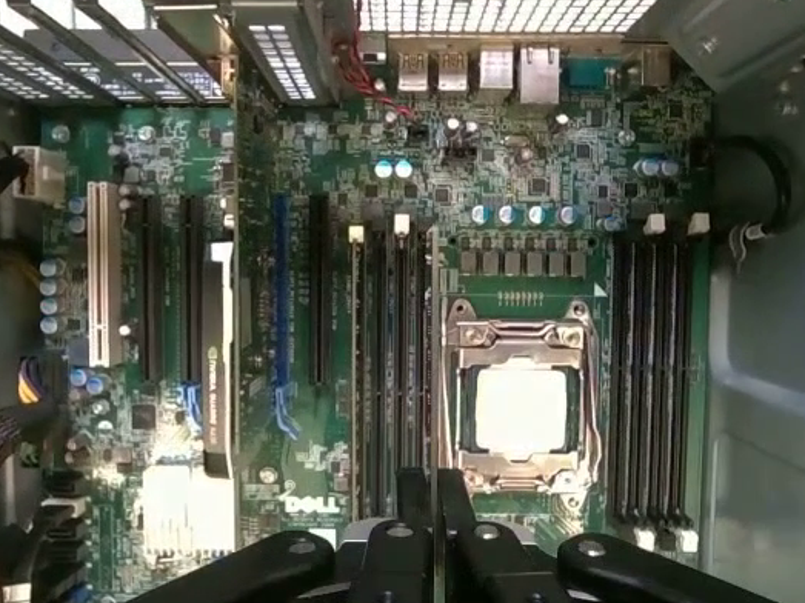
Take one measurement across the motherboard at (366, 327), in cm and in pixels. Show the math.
Actual size ≈ 31.8 cm
Endpoints: (48, 345), (705, 308)
Size in the image = √((705 - 48)² + (345 - 308)²) = 658 px
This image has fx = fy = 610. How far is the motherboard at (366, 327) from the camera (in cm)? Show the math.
Depth = focal length · actual size / size in the image = 610 · 31.8 / 658 = 29.5 cm
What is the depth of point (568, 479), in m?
0.290
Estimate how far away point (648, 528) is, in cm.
28.3
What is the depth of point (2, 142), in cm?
27.1
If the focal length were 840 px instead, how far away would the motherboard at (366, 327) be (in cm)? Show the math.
Depth = focal length · actual size / size in the image = 840 · 31.8 / 658 = 40.6 cm
